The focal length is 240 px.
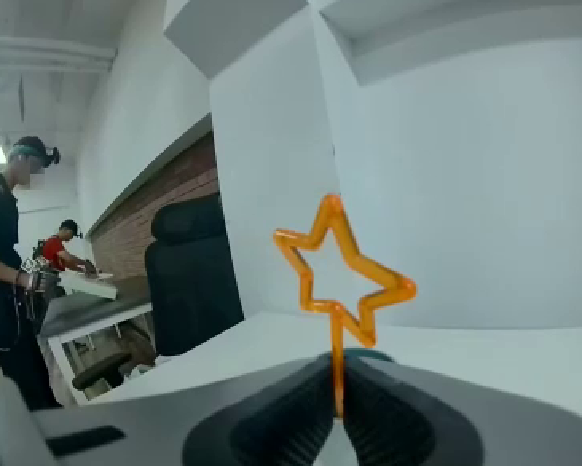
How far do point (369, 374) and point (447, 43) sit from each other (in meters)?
0.678

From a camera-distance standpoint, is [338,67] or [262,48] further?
[262,48]

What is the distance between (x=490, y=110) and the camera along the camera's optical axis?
37.5 cm

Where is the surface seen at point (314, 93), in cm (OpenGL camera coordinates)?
(4.0, 28.5, -45.3)

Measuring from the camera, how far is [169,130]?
102.7cm

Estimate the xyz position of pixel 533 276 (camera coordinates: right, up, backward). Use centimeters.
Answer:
(51.8, -9.4, -35.5)

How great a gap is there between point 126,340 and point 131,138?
2.510m

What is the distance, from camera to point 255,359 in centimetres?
40.2

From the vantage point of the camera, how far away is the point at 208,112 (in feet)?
2.689

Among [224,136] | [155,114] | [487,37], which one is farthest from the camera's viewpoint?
[155,114]

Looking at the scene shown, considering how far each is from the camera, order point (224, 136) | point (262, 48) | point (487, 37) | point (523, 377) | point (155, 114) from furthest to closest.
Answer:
point (155, 114) > point (224, 136) > point (262, 48) > point (487, 37) > point (523, 377)

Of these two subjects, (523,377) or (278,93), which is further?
(278,93)

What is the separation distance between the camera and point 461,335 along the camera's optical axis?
315 millimetres

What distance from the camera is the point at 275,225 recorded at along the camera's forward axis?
57.4 centimetres

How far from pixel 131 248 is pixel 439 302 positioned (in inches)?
96.56

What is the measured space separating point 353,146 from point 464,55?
1.138 ft

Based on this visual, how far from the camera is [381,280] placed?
8.8cm

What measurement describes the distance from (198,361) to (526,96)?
33.59 inches

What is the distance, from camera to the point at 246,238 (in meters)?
0.653

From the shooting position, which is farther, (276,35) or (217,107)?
(217,107)

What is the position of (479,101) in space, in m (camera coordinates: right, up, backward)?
(0.394, 0.298, -0.387)

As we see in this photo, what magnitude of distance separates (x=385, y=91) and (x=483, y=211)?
379 mm

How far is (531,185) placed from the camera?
13.45 inches
